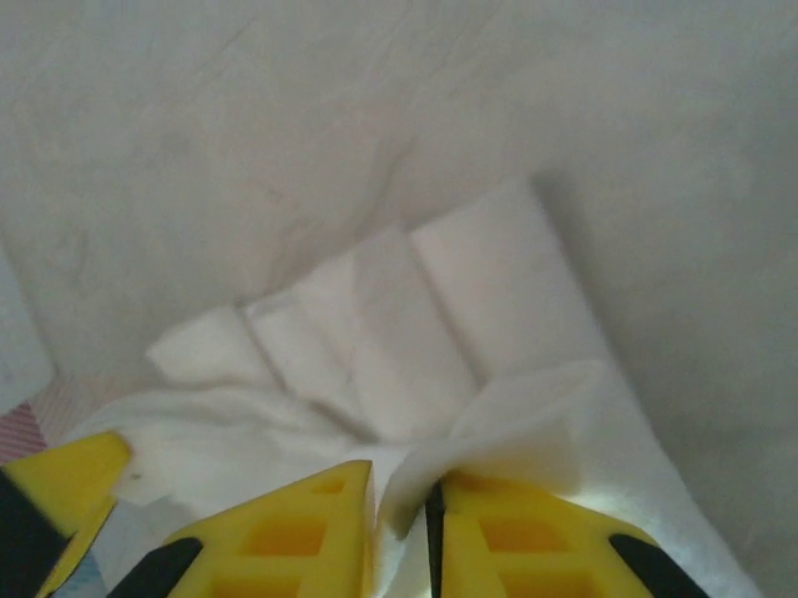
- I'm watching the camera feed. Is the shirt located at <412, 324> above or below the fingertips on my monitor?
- above
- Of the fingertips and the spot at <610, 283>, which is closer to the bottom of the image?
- the fingertips
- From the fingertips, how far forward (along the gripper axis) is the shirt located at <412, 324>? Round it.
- 7 centimeters
